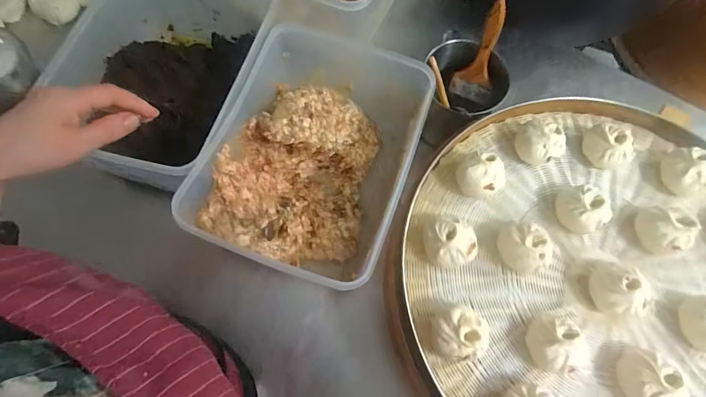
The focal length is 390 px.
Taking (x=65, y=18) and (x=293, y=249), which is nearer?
(x=293, y=249)

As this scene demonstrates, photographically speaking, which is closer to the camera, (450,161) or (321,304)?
(450,161)

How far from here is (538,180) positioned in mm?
529

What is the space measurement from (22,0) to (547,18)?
92.6cm

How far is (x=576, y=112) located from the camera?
0.560 meters

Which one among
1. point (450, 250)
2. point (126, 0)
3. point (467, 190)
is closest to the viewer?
point (450, 250)

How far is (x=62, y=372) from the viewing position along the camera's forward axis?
0.662 feet

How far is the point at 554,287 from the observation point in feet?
1.566

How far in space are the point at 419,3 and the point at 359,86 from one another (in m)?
0.299

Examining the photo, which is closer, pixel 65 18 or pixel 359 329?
pixel 359 329

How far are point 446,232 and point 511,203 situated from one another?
12.6 cm

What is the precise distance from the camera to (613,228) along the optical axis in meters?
0.514

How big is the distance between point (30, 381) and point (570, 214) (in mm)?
520

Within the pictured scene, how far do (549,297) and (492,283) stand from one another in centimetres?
7.0

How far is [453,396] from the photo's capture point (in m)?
0.429

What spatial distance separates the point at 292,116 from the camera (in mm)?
500

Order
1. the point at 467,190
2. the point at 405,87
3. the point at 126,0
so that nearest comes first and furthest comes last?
the point at 467,190, the point at 405,87, the point at 126,0

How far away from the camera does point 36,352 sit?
7.97 inches

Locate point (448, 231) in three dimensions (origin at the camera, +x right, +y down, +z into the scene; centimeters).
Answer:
(11.0, 3.9, 45.1)

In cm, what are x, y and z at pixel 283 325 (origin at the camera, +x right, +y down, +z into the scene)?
(-11.3, 20.6, 62.6)

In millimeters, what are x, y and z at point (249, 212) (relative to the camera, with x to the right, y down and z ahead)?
(-131, 17, 488)

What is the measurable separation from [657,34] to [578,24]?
16.80 inches

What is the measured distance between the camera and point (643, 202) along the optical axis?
0.531 m
